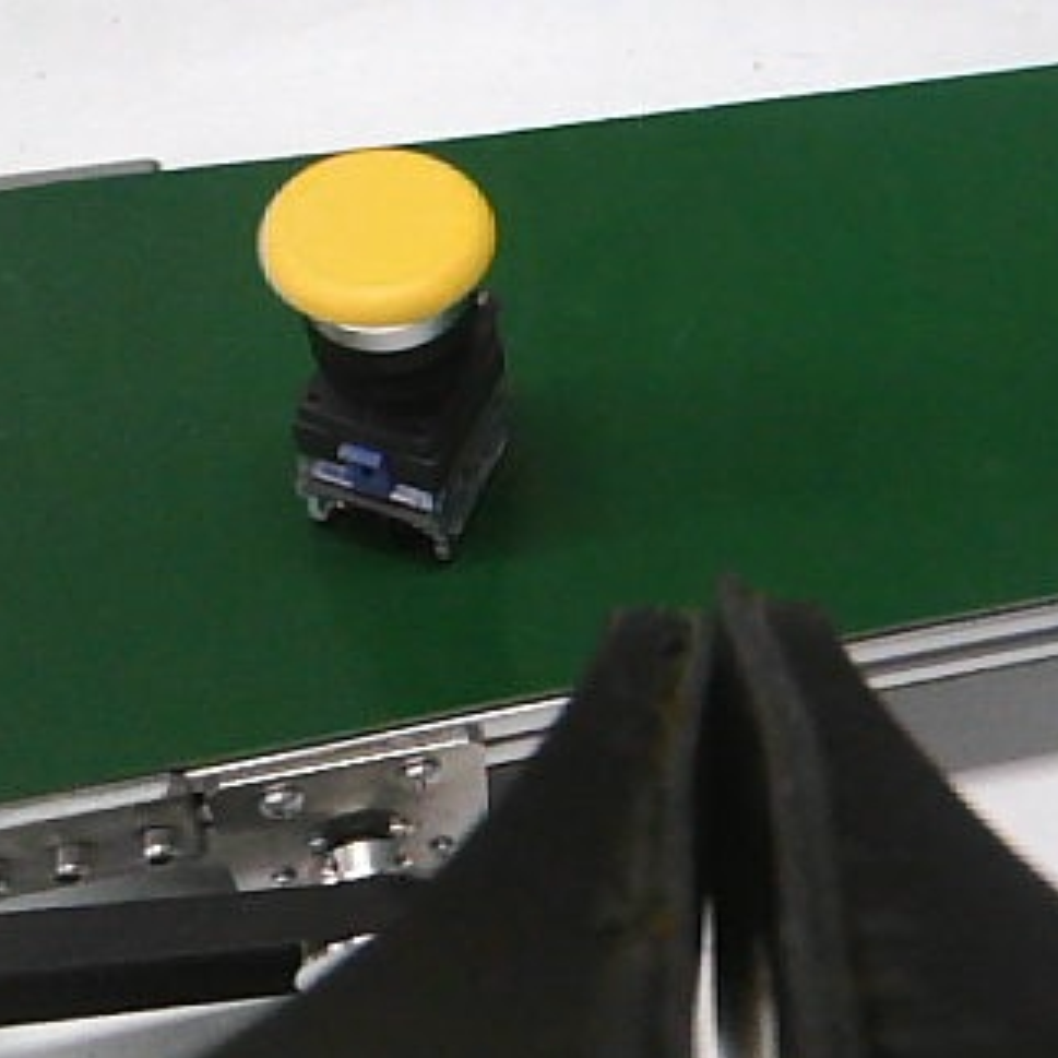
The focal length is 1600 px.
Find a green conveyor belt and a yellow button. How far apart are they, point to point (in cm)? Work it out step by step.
Green conveyor belt: at (915, 352), depth: about 34.7 cm
Yellow button: at (378, 237), depth: about 25.7 cm
Gap in the image plane: about 10.0 cm
Depth gap = 34.7 - 25.7 = 9.0 cm
Distance = sqrt(gap in the image plane^2 + depth gap^2) = sqrt(10.0^2 + 9.0^2) = 13.5 cm
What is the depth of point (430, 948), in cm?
7.2
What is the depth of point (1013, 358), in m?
0.347
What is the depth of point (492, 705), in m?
0.291
